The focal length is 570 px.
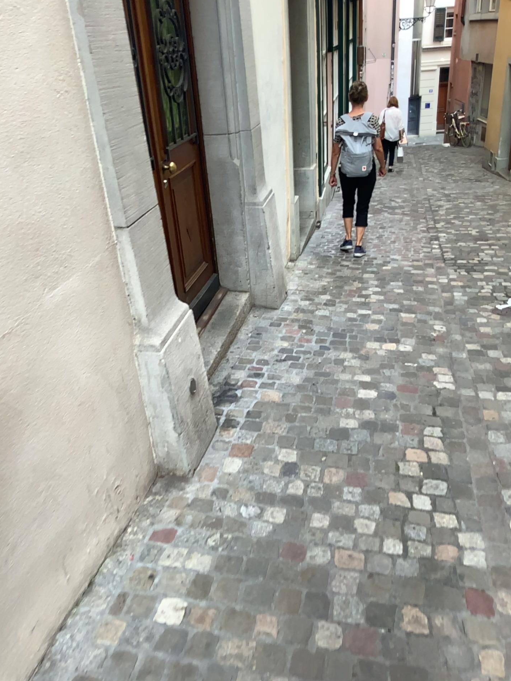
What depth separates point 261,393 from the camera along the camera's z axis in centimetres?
309

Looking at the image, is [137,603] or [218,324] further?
[218,324]

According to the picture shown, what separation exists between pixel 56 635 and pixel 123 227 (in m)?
1.34

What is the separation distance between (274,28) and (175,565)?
3985 millimetres

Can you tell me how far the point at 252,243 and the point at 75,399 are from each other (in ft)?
8.13

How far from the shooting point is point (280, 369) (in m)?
3.34

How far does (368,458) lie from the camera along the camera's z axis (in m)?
2.53

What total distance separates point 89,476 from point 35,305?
26.0 inches

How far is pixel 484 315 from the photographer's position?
4106 millimetres

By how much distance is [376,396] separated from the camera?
3.03 m

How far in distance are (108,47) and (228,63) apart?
6.08 feet

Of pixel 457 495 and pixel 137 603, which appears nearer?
pixel 137 603

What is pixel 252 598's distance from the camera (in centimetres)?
185

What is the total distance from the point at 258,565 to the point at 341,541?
0.32m

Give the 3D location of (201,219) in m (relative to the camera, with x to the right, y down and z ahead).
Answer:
(-0.36, -0.81, 3.77)

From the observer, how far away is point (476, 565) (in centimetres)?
195

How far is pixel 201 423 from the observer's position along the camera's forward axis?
2.55 metres

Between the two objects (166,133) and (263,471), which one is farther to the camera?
(166,133)

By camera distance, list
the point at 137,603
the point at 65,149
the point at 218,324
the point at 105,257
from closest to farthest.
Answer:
the point at 65,149 → the point at 137,603 → the point at 105,257 → the point at 218,324

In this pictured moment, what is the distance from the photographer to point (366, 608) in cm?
180

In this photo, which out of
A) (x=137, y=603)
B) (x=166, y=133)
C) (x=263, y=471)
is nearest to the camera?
(x=137, y=603)

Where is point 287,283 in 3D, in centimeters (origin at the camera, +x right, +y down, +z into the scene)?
(27, -47, 474)

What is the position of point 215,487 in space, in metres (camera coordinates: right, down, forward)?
(-0.17, 0.61, 2.38)
